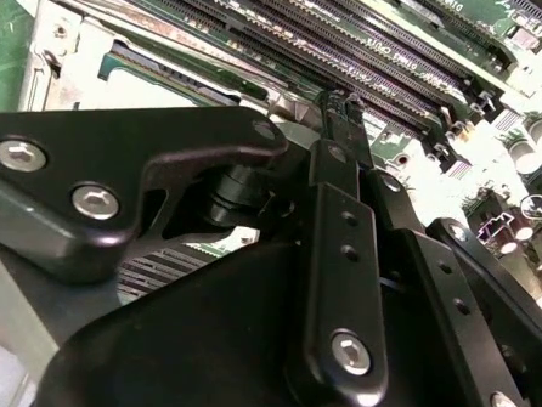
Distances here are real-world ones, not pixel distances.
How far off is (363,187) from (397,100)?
0.038 meters

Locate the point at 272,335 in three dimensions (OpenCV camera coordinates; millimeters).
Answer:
(0, 20, 74)

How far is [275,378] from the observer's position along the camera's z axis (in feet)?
0.222

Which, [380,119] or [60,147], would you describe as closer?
[60,147]

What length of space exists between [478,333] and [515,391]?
0.039 feet

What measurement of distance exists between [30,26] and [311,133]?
88 millimetres

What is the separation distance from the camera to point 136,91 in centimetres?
14.8

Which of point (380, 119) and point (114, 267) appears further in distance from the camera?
point (380, 119)

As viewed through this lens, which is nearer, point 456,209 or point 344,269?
point 344,269

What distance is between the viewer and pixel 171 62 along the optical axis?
0.146 meters

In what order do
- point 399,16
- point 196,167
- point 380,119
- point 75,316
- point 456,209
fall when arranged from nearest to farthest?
point 75,316
point 196,167
point 399,16
point 380,119
point 456,209

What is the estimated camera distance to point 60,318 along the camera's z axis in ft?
0.233

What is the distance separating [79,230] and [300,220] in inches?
1.82

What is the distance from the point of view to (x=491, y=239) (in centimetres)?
17.5

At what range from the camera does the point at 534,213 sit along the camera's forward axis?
0.174 m

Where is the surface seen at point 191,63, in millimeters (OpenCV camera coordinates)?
(-24, -42, 147)

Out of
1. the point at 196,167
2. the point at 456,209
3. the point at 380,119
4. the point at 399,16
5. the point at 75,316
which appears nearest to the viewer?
the point at 75,316

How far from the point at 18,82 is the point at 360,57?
107 mm

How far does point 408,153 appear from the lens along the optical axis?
165mm

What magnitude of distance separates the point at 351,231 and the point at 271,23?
73 millimetres

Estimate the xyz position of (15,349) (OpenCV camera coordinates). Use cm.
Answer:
(-3.9, 2.2, 7.5)

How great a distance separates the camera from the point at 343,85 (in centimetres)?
15.0

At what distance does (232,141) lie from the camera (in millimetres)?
110
